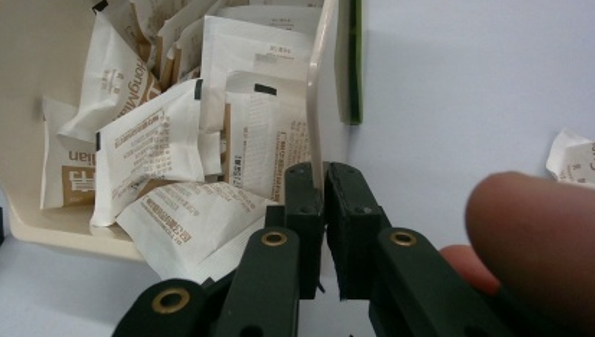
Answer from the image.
The distance from the camera to the spot at column 334, row 282 is 14.4 centimeters.
In this image, the depth of the spot at column 394, row 206 is roughly 16.5 centimeters.
In camera coordinates, the spot at column 572, row 92 has a depth of 19.1 centimeters.
Of the spot at column 382, row 54 and the spot at column 288, row 126, the shallower in depth is the spot at column 288, row 126.
From the lens, the spot at column 25, row 78 is about 12.9 centimeters away.
The spot at column 104, row 225 is at a depth of 12.6 centimeters.
The real-world distance between the spot at column 334, row 282 and the spot at column 104, row 225 is approximately 10.2 centimeters.
